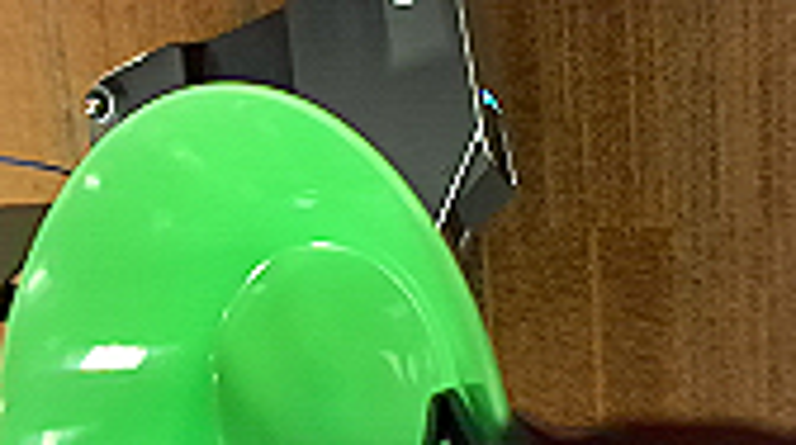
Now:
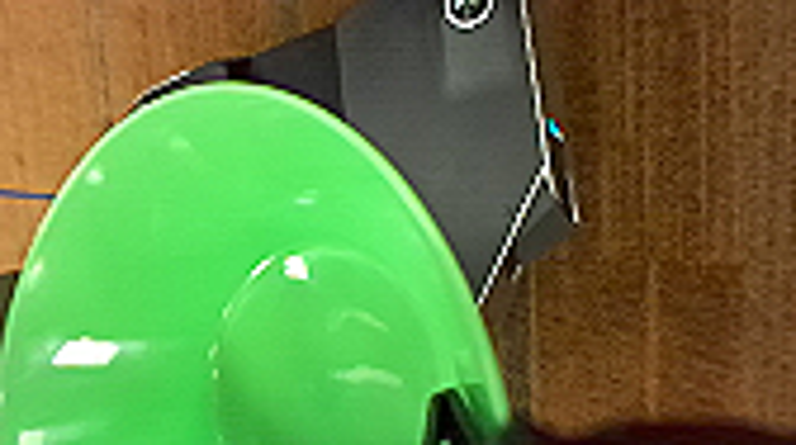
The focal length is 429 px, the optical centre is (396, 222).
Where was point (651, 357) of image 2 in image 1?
[596, 319]
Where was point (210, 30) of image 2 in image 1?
[168, 20]
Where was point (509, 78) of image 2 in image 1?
[445, 48]
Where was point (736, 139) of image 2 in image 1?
[662, 112]
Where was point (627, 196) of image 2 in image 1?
[569, 169]
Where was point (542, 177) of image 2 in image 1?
[477, 139]
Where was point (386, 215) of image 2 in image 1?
moved
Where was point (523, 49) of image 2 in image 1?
[457, 21]
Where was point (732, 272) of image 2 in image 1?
[663, 235]
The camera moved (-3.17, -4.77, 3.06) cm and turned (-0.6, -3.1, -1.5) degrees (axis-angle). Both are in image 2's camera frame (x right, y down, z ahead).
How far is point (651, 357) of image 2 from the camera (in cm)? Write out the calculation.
Match in image 1: (596, 319)
Lens distortion: small
Corrected for the turn = (596, 319) rotated by (0.6, 3.1, 1.5) degrees = (622, 322)
Disparity in y = 322 - 357 = -35 px
Pixels from centre = 322 - 222 = 100 px
Depth = (focal length * move down - pixels from centre * move ahead) / disparity = (429 * (-4.77) - 100 * 3.06) / (-35) = (-2046.33 - 306) / (-35) = -2352.33 / (-35) = 67.2 cm
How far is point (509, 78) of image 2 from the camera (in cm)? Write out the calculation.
Match in image 1: (445, 48)
Lens distortion: small
Corrected for the turn = (445, 48) rotated by (0.6, 3.1, 1.5) degrees = (474, 43)
Disparity in x = 474 - 509 = -35 px
Pixels from centre = 474 - 396 = 78 px
Depth = (focal length * move right - pixels from centre * move ahead) / disparity = (429 * (-3.17) - 78 * 3.06) / (-35) = (-1359.93 - 238.68) / (-35) = -1598.61 / (-35) = 45.7 cm
